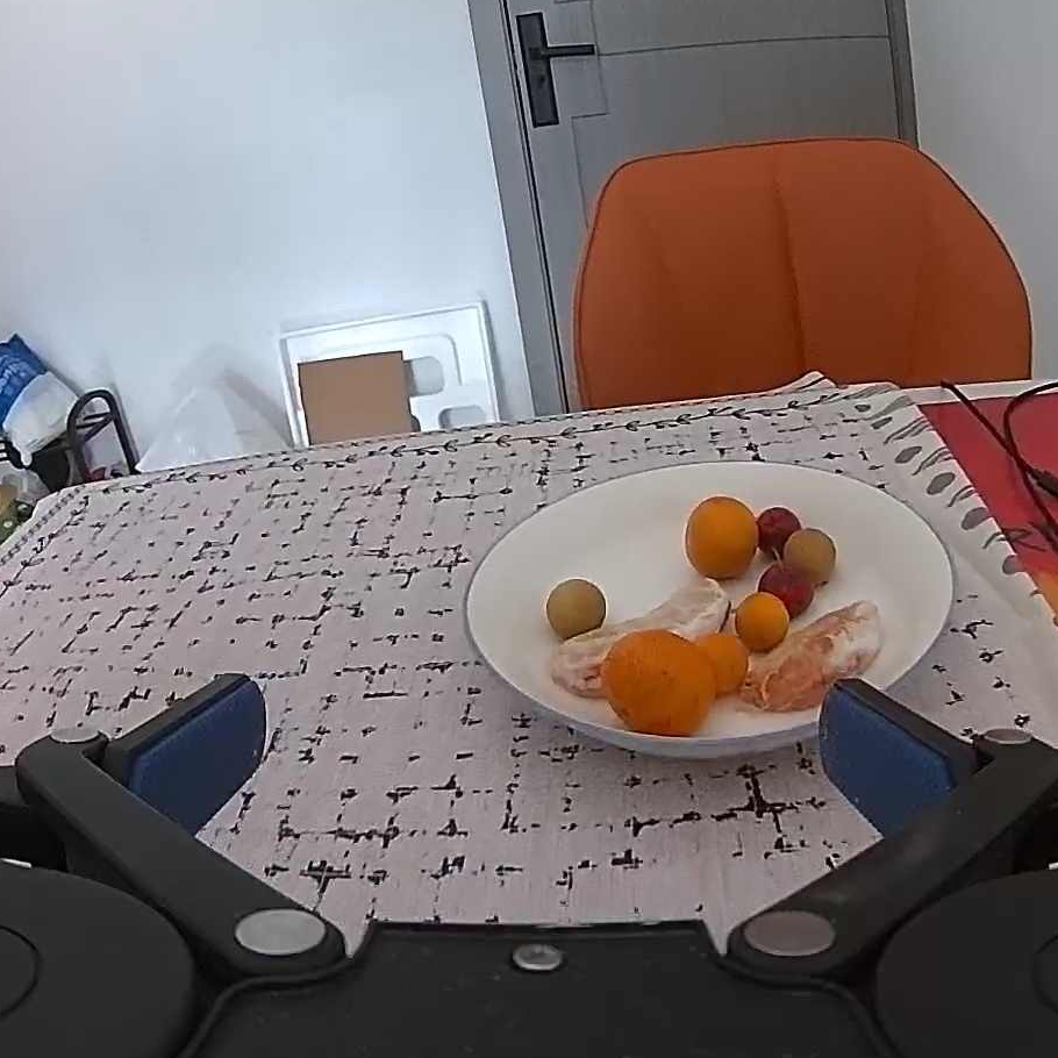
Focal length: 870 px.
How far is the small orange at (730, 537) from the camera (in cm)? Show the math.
Physical span ≈ 3.5 cm
Opposite edges: (684, 537), (758, 537)
Span in pixels = 758 - 684 = 74 px
Depth = focal length * physical span / span in pixels = 870 * 3.5 / 74 = 41.1 cm
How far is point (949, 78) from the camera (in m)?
1.39
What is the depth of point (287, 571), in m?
0.48
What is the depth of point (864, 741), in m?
0.11
